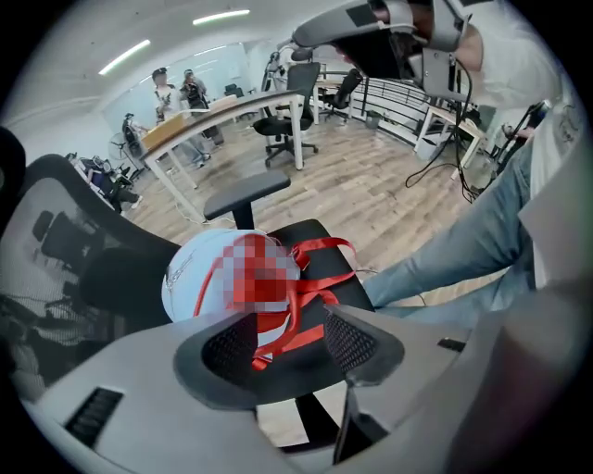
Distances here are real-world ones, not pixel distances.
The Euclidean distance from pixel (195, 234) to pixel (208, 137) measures 232 centimeters.
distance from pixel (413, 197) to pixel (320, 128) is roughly 196 centimeters
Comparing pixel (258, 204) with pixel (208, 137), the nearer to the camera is pixel (258, 204).
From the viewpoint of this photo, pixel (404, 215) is 104 centimeters away.
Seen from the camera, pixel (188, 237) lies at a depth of 114 centimeters.
